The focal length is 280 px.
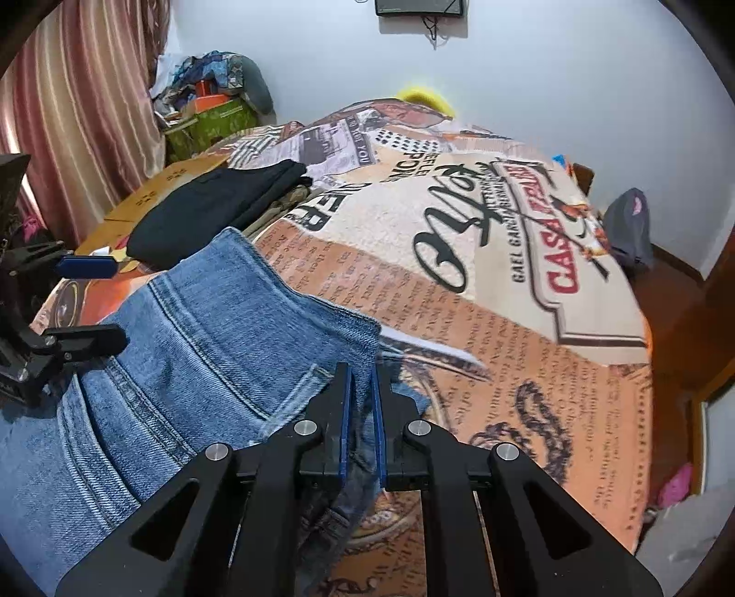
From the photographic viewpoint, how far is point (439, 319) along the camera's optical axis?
0.207 meters

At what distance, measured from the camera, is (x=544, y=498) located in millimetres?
45

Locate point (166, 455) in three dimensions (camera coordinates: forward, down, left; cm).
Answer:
(8.1, 6.0, 7.6)

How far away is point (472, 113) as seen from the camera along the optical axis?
1.039 m

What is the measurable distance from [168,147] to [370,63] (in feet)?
4.166

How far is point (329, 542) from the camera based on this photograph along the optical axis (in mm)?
86

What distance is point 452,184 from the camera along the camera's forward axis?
29.2 cm

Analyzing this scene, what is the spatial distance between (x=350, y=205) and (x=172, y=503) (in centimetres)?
27.3

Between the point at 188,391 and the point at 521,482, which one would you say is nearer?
the point at 521,482

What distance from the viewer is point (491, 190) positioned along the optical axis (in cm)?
28.3

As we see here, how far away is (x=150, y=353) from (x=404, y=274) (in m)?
0.187

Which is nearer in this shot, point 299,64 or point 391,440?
point 391,440

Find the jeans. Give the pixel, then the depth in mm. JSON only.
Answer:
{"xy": [193, 367], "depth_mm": 110}

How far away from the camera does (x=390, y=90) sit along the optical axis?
3.608 ft

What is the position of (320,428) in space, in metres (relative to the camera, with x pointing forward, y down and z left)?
(0.073, 0.034, 0.011)

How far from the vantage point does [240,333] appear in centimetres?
13.0

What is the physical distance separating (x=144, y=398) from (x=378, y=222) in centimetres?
23.0

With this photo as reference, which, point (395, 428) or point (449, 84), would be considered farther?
point (449, 84)
